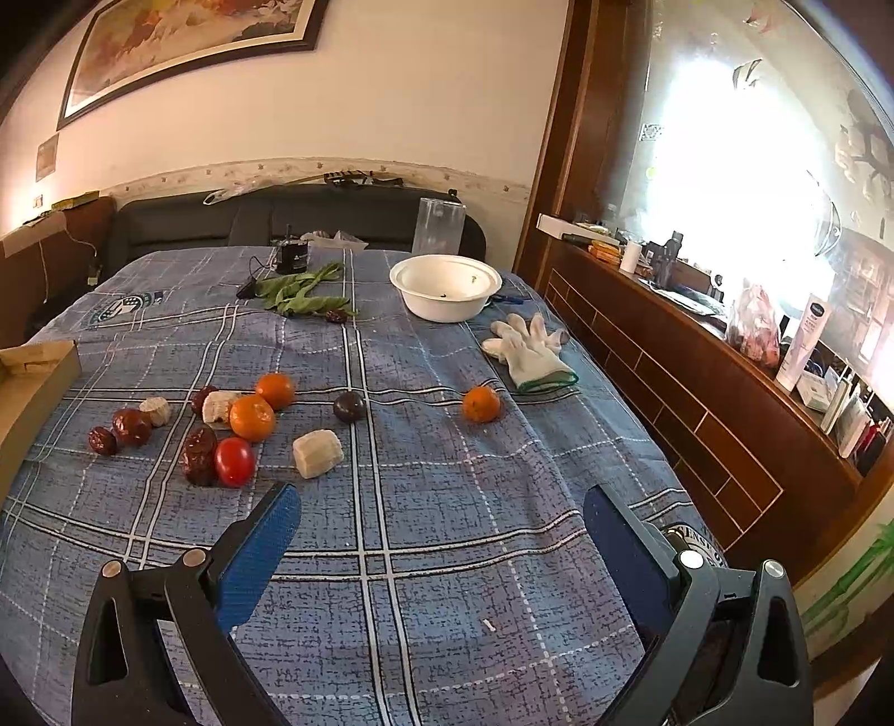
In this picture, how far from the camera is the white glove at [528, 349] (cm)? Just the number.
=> 36.9
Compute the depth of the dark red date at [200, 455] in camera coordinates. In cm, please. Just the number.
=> 17.6
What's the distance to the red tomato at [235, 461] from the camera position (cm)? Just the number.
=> 18.1
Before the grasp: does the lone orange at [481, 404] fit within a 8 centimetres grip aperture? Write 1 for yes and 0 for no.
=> 1
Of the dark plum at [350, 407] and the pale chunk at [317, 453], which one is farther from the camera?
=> dark plum
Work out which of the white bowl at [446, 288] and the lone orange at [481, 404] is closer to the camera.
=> lone orange
